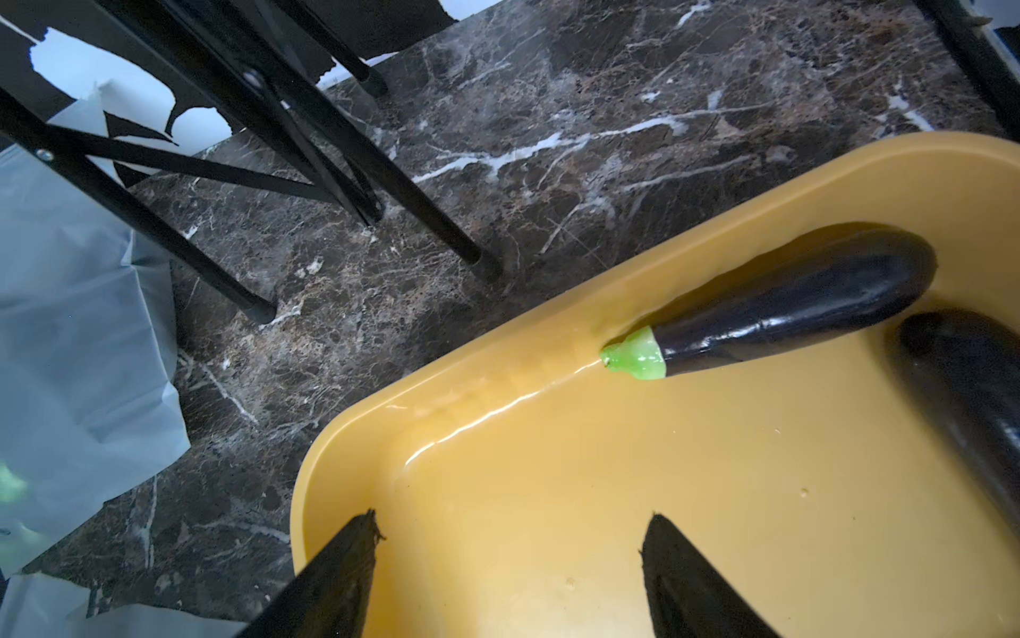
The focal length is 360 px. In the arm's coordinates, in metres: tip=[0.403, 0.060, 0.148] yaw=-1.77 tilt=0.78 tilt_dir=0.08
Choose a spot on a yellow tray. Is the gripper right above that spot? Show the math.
Yellow tray: at (552, 497)
Going straight down, the gripper lands at: (562, 479)
Offset right in the image ≈ -0.006 m
Offset up in the image ≈ -0.009 m
Image right, in the arm's axes = (cos(yaw), sin(yaw)) = (cos(-1.77), sin(-1.77)) = (-0.198, -0.980)
Image up, in the arm's axes = (-sin(yaw), cos(yaw)) = (0.980, -0.198)
Move = offset right × image right + offset up × image up = -0.006 × (-0.198, -0.980) + (-0.009) × (0.980, -0.198) = (-0.008, 0.008) m
Goal = tip + move = (0.403, 0.060) + (-0.008, 0.008) = (0.395, 0.068) m
Length of the move = √((-0.008)² + 0.008²) = 0.011 m
Lined up (within 0.02 m)? 0.011 < 0.02, so yes
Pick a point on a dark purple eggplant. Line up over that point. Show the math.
Dark purple eggplant: at (783, 305)
Going straight down, the gripper lands at: (562, 479)
Offset right in the image ≈ 0.116 m
Offset up in the image ≈ 0.083 m
Image right, in the arm's axes = (cos(yaw), sin(yaw)) = (cos(-1.77), sin(-1.77)) = (-0.198, -0.980)
Image up, in the arm's axes = (-sin(yaw), cos(yaw)) = (0.980, -0.198)
Move = offset right × image right + offset up × image up = 0.116 × (-0.198, -0.980) + 0.083 × (0.980, -0.198) = (0.058, -0.130) m
Goal = tip + move = (0.403, 0.060) + (0.058, -0.130) = (0.461, -0.070) m
Length of the move = √(0.058² + (-0.130)²) = 0.142 m
Already lined up (within 0.02 m)? 0.142 ≥ 0.02, so no
